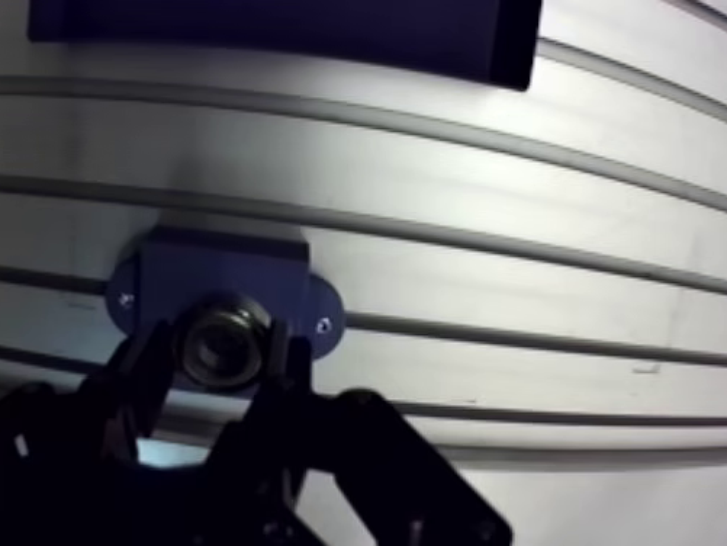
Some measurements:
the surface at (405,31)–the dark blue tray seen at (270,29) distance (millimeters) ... 58
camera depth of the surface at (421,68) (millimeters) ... 215
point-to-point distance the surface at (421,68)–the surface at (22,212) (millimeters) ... 203
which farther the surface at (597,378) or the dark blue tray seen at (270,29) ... surface at (597,378)
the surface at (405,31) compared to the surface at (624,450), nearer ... surface at (405,31)
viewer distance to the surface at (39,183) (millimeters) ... 242
